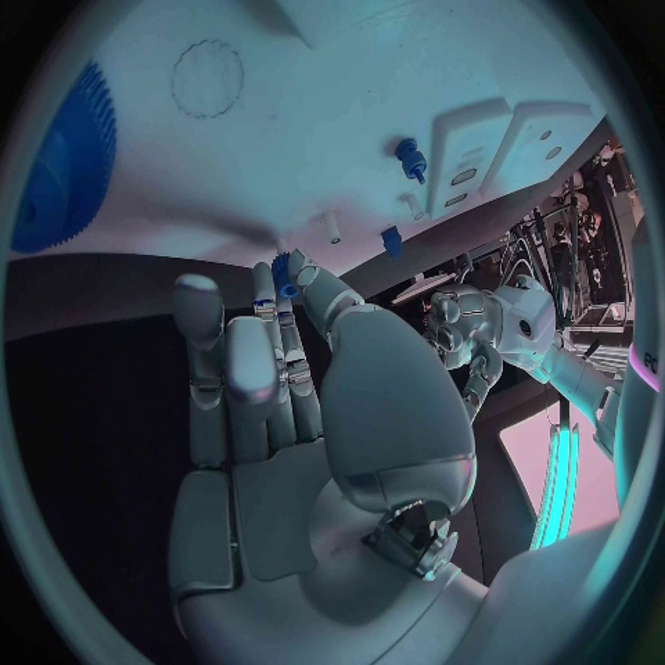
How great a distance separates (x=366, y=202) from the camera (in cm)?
13.5

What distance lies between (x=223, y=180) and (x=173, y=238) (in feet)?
0.145

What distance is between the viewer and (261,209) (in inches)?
3.98

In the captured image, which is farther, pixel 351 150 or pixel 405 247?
pixel 405 247

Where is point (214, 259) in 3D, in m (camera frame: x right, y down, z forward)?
(-0.084, -0.043, 0.121)

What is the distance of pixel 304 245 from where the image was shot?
16.4cm

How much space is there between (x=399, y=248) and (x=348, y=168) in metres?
0.128

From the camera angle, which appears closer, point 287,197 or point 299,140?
point 299,140

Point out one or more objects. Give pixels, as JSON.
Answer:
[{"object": "blue gear", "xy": [63, 155]}]

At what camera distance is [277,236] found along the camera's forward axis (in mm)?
133

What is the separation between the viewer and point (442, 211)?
17.7cm

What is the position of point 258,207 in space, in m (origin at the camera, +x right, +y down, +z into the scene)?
(-0.040, -0.060, 0.098)

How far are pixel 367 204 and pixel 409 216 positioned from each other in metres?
0.073

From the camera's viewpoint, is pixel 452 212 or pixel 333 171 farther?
pixel 452 212

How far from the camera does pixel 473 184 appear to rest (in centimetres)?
13.3

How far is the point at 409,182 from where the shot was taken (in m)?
0.121

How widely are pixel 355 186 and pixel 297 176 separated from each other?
0.146 ft

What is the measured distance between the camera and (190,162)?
0.053 metres
